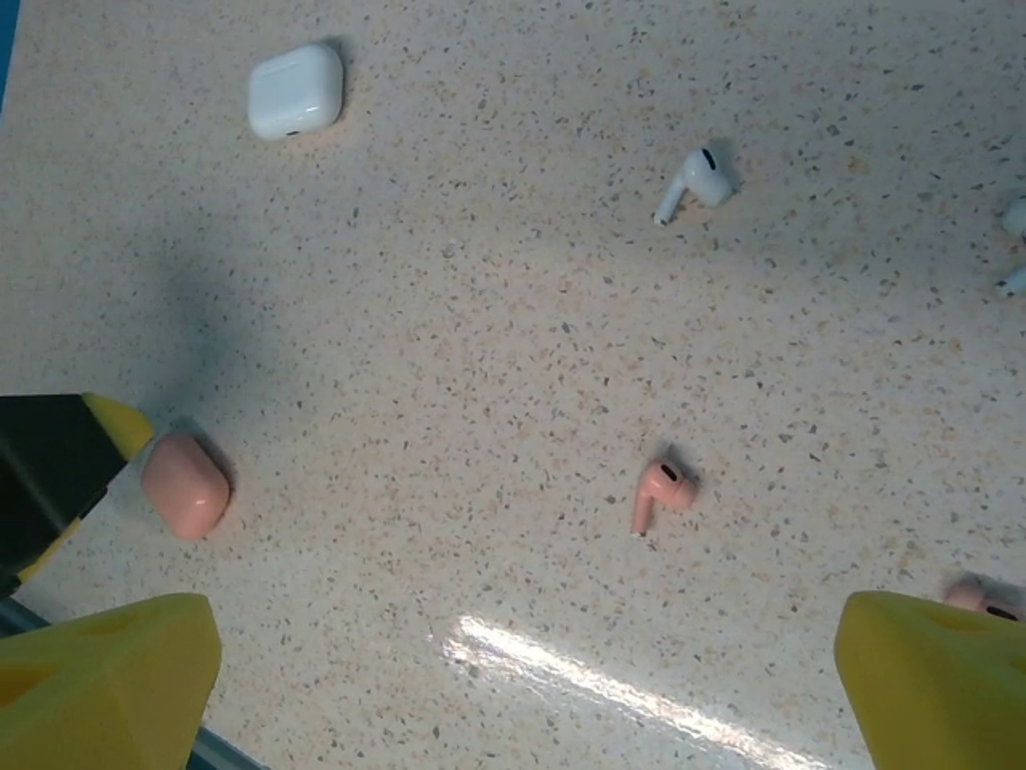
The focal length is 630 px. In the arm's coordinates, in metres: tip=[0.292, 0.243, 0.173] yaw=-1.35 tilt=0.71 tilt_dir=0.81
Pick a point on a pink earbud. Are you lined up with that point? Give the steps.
Pink earbud: pixel (658, 490)
Spot straight below the gripper: (711, 525)
Offset right in the image ~ -0.017 m
Offset up in the image ~ 0.013 m
Image right, in the arm's axes = (cos(yaw), sin(yaw)) = (cos(-1.35), sin(-1.35)) = (0.219, -0.976)
Image up, in the arm's axes = (-sin(yaw), cos(yaw)) = (0.976, 0.219)
Move = offset right * image right + offset up * image up = -0.017 * (0.219, -0.976) + 0.013 * (0.976, 0.219) = (0.009, 0.019) m
New position = tip + move = (0.292, 0.243) + (0.009, 0.019) = (0.301, 0.262) m
Length of the move = sqrt(0.009**2 + 0.019**2) = 0.021 m
Lined up (within 0.02 m)? 0.021 >= 0.02, so no
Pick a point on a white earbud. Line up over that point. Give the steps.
White earbud: pixel (693, 180)
Spot straight below the gripper: (711, 525)
Offset right in the image ~ 0.002 m
Offset up in the image ~ 0.130 m
Image right, in the arm's axes = (cos(yaw), sin(yaw)) = (cos(-1.35), sin(-1.35)) = (0.219, -0.976)
Image up, in the arm's axes = (-sin(yaw), cos(yaw)) = (0.976, 0.219)
Move = offset right * image right + offset up * image up = 0.002 * (0.219, -0.976) + 0.130 * (0.976, 0.219) = (0.127, 0.027) m
New position = tip + move = (0.292, 0.243) + (0.127, 0.027) = (0.419, 0.270) m
Length of the move = sqrt(0.127**2 + 0.027**2) = 0.130 m
Lined up before the move (within 0.02 m)? 0.130 >= 0.02, so no
